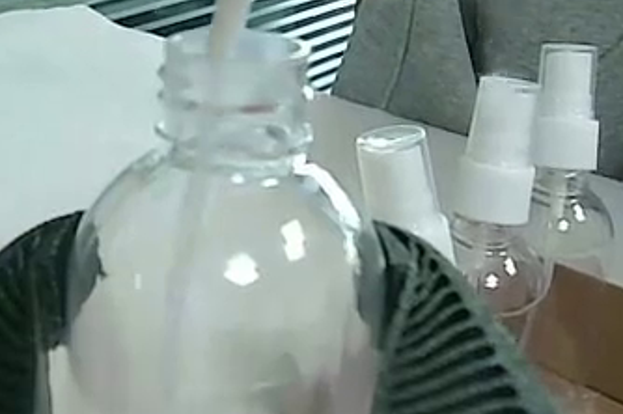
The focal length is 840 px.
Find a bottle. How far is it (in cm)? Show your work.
Position in the image: (226, 293)
Edge pixels: (68, 297), (381, 300)
Apparent span = √((381 - 68)² + (300 - 297)²) = 313 px
Physical span ≈ 4.4 cm
Distance = focal length × physical span / apparent span = 840 × 4.4 / 313 = 11.8 cm
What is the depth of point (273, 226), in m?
0.110
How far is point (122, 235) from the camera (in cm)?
11.3
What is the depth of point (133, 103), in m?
0.617
